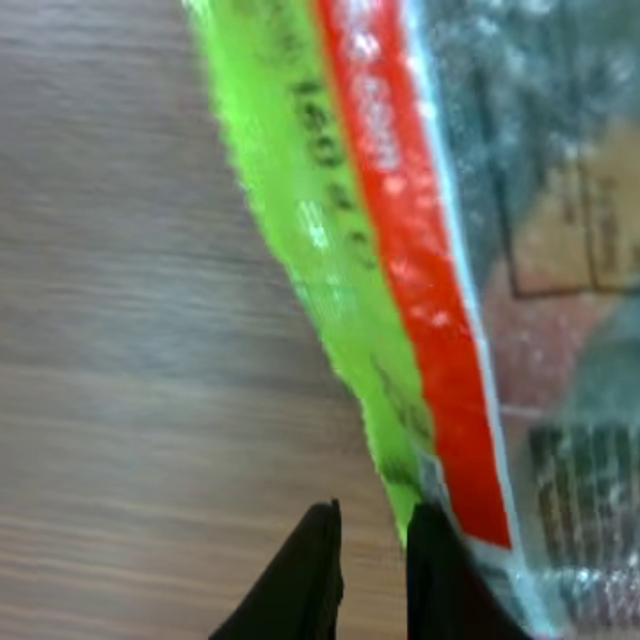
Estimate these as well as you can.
<question>to reach the snack bag at (612, 267) do the jaws go right?</question>
<answer>yes</answer>
<question>Before grasping, in my camera's picture, do I need to go up or down to point straight at the snack bag at (612, 267)?</question>
<answer>up</answer>
